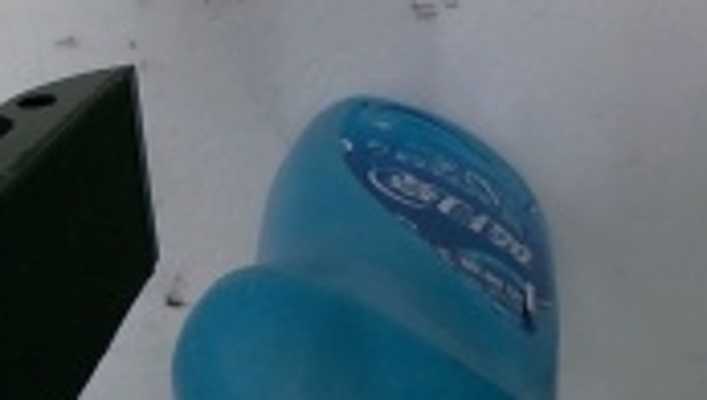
Please tell me the depth of the bottle at pixel [410, 336] as seen from the camera. Measure in metres. 0.168 m
What's the depth to the spot at pixel [328, 361], in metres? 0.166 m
Estimate the distance that separates the spot at pixel [382, 95] and the bottle at pixel [410, 336]. Measure in metres. 0.160 m
